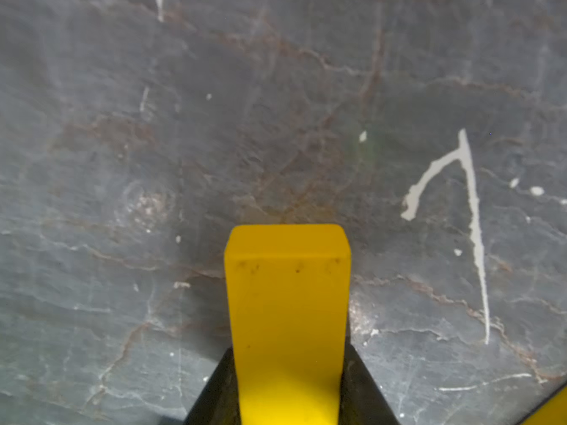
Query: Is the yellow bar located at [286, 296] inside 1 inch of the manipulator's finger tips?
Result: no
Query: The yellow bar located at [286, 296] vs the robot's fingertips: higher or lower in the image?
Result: higher
